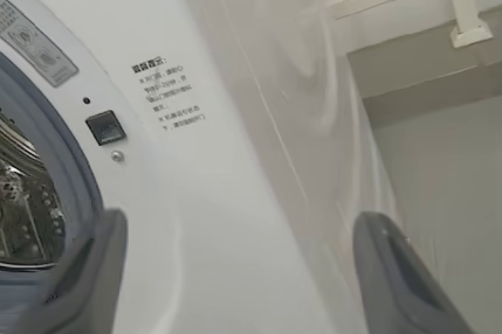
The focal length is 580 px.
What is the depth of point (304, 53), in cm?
51.8
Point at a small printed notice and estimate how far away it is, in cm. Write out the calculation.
Location: (178, 113)
Endpoints: (154, 57), (184, 127)
Apparent span = √((184 - 154)² + (127 - 57)²) = 76 px
Physical span ≈ 4.5 cm
Depth = focal length × physical span / apparent span = 580 × 4.5 / 76 = 34.3 cm
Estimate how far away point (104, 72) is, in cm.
35.5
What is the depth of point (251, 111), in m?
0.35
